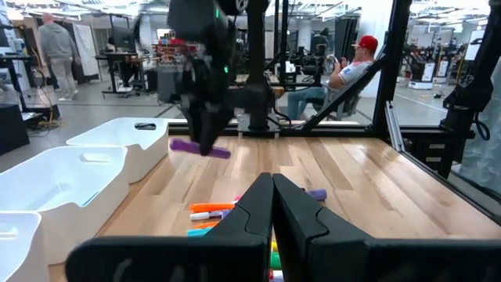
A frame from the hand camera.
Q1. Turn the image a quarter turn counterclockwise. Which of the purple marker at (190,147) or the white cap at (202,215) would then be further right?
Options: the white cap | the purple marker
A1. the white cap

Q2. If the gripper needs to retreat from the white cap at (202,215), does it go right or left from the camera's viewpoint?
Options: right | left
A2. right

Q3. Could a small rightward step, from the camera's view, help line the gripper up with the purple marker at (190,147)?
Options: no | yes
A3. no

